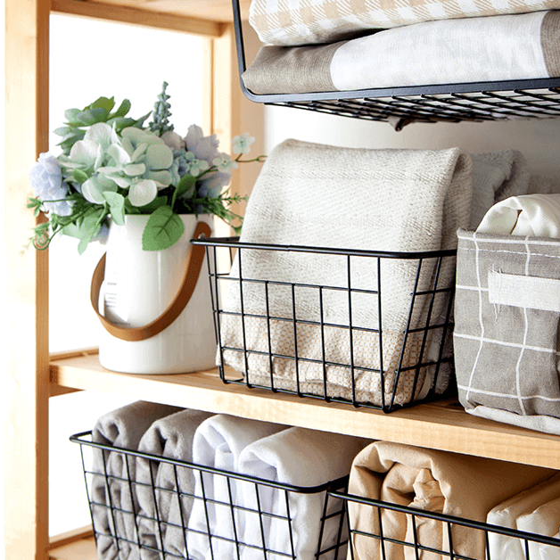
the white ceramic vase camera distance: 4.9 ft.
depth at the folded towel at x=342, y=222: 4.4 ft.
the black wire basket at x=333, y=321 distance to camera: 4.4 ft.
the black wire basket at x=333, y=321–the folded towel at x=342, y=222 distance: 0.3 ft.
measured depth of the artificial flower arrangement: 4.7 ft.
point x=125, y=188 depth value: 4.8 ft.
viewer distance to point x=16, y=177: 5.0 ft.
Distance (the artificial flower arrangement at x=129, y=175, the white ceramic vase at x=149, y=300): 0.5 ft.
